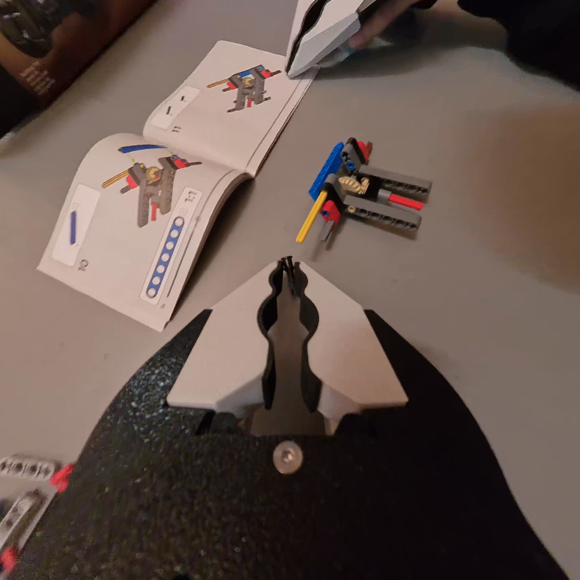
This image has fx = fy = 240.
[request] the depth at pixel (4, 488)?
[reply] It's roughly 0.130 m from the lens.
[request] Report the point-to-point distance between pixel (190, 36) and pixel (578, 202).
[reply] Approximately 0.365 m.
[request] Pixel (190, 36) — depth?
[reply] It's about 0.241 m away.
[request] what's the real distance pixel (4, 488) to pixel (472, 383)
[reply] I'd say 0.263 m.
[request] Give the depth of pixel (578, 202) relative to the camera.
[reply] Pixel (578, 202) sits about 0.174 m away.
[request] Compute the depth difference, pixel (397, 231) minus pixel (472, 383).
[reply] Pixel (397, 231) is farther by 0.031 m.
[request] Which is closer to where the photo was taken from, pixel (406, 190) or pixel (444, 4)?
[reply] Should be pixel (406, 190).
